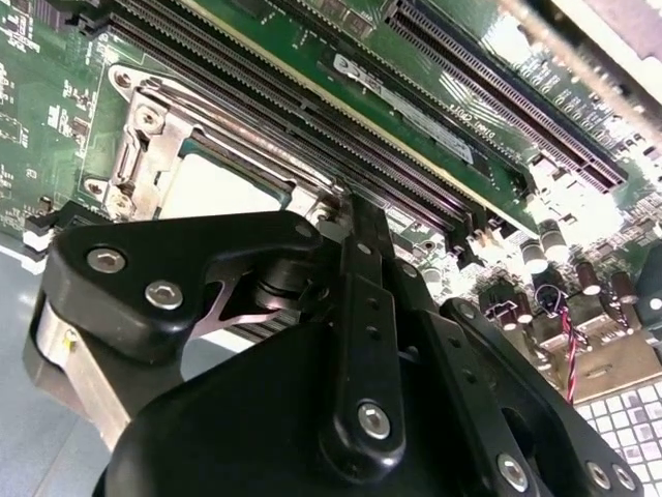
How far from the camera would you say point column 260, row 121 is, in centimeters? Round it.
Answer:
13
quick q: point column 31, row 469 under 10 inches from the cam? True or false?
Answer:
True
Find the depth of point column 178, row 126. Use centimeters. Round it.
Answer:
14
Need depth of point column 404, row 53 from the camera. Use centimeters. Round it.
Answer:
12
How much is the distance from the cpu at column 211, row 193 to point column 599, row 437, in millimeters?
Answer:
135
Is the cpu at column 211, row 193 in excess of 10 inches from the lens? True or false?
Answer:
False
